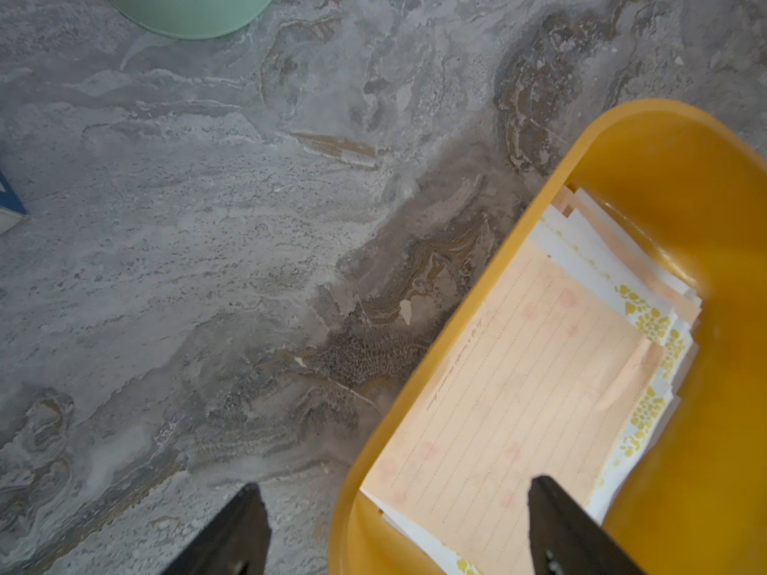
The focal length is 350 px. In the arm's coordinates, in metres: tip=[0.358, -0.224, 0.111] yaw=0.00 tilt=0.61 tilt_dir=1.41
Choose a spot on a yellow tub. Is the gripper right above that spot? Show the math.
Yellow tub: at (714, 514)
Where the gripper would land: (379, 420)
Offset right in the image: about 0.156 m
Offset up in the image: about -0.038 m
Image right, in the arm's axes = (cos(yaw), sin(yaw)) = (cos(0.00), sin(0.00)) = (1.000, 0.000)
Image up, in the arm's axes = (-sin(yaw), cos(yaw)) = (0.000, 1.000)
Move = offset right * image right + offset up * image up = 0.156 * (1.000, 0.000) + (-0.038) * (0.000, 1.000) = (0.156, -0.038) m
Target = tip + move = (0.358, -0.224) + (0.156, -0.038) = (0.514, -0.262) m
Distance to move = sqrt(0.156^2 + (-0.038)^2) = 0.161 m
Lined up (within 0.02 m)? 0.161 >= 0.02, so no
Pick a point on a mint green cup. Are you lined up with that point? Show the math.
Mint green cup: at (183, 2)
Where the gripper would land: (379, 420)
Offset right in the image: about -0.096 m
Offset up in the image: about 0.190 m
Image right, in the arm's axes = (cos(yaw), sin(yaw)) = (cos(0.00), sin(0.00)) = (1.000, 0.000)
Image up, in the arm's axes = (-sin(yaw), cos(yaw)) = (0.000, 1.000)
Move = offset right * image right + offset up * image up = -0.096 * (1.000, 0.000) + 0.190 * (0.000, 1.000) = (-0.096, 0.190) m
Target = tip + move = (0.358, -0.224) + (-0.096, 0.190) = (0.262, -0.034) m
Distance to move = sqrt((-0.096)^2 + 0.190^2) = 0.213 m
Lined up (within 0.02 m)? 0.213 >= 0.02, so no
